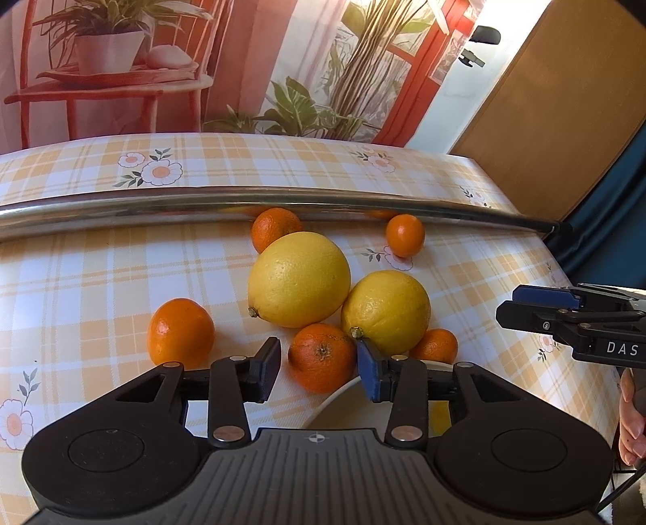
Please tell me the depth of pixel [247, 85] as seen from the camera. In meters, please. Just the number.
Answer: 0.506
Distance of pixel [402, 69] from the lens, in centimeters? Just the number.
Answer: 52.9
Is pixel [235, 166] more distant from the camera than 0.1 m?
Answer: yes
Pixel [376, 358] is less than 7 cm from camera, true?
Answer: no
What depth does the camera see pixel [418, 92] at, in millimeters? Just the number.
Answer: 588
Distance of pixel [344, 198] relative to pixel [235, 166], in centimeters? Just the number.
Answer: 11.1
